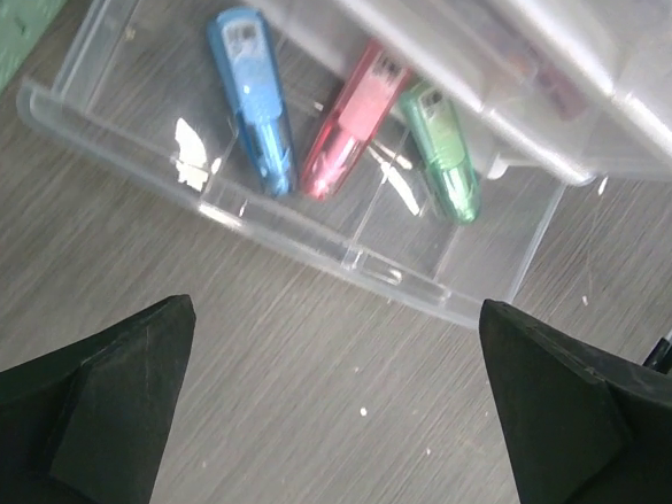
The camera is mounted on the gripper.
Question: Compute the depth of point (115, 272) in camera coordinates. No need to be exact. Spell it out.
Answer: Twenty-four centimetres.

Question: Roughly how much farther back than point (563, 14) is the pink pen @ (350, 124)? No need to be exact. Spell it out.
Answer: Ten centimetres.

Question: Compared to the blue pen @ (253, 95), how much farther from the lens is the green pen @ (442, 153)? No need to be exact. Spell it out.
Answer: Four centimetres.

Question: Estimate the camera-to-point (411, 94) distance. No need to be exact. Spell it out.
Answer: Twenty-six centimetres.

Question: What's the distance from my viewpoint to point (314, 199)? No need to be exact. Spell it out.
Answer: Twenty-seven centimetres.

